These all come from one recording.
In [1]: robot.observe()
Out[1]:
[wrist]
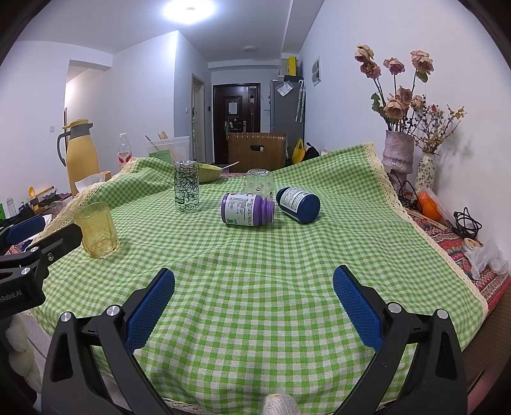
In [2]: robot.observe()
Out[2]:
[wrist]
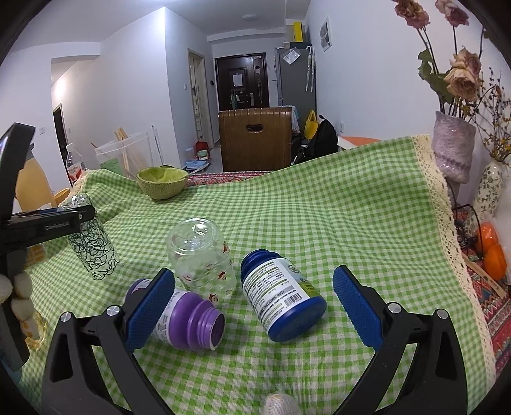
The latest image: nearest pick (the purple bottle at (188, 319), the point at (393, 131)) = purple bottle at (188, 319)
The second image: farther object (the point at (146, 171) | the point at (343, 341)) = point at (146, 171)
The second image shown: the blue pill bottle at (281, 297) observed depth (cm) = 15.5
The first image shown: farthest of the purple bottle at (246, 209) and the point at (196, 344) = purple bottle at (246, 209)
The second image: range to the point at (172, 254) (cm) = 17.6
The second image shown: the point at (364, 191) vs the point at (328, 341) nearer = point at (328, 341)
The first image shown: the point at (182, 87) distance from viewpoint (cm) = 262.4
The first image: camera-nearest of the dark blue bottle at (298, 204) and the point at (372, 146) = dark blue bottle at (298, 204)
